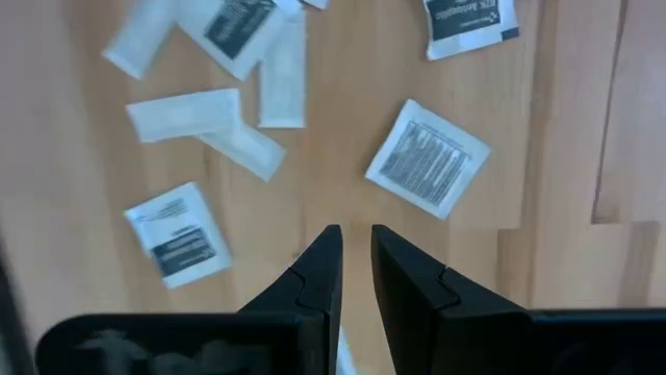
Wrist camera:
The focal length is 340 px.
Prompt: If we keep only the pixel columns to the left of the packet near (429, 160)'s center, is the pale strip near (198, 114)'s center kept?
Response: yes

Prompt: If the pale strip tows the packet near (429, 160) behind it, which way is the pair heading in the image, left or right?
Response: left

